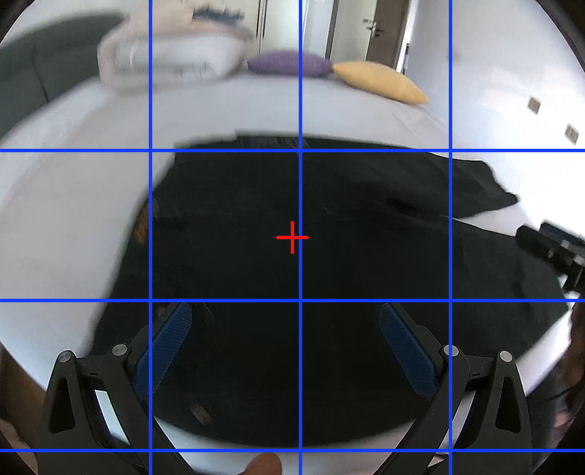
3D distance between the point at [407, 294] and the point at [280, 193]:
22.0 centimetres
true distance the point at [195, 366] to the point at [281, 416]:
9.1 centimetres
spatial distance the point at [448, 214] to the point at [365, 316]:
26.8 centimetres
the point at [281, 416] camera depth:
15.4 centimetres
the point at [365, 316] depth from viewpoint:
22.4 centimetres
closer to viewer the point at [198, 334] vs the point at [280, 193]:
the point at [198, 334]
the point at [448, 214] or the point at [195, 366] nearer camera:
the point at [195, 366]
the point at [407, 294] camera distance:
24.1 centimetres
